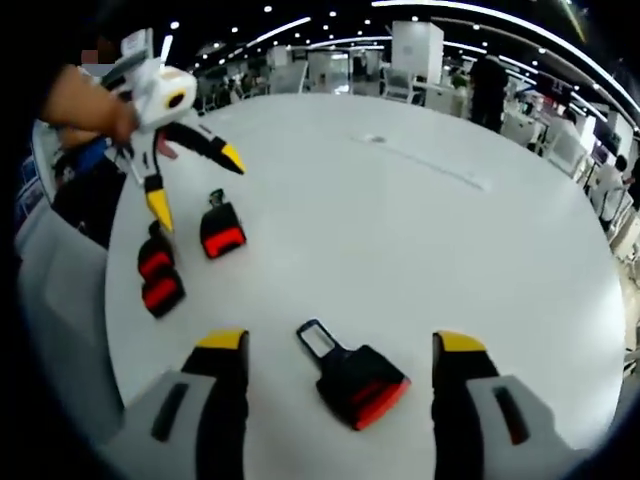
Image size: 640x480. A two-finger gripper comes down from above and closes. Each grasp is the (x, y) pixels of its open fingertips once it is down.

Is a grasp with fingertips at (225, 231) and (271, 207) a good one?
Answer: No

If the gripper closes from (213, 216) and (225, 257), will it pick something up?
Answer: Yes

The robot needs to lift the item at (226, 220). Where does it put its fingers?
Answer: [[198, 243], [247, 218]]

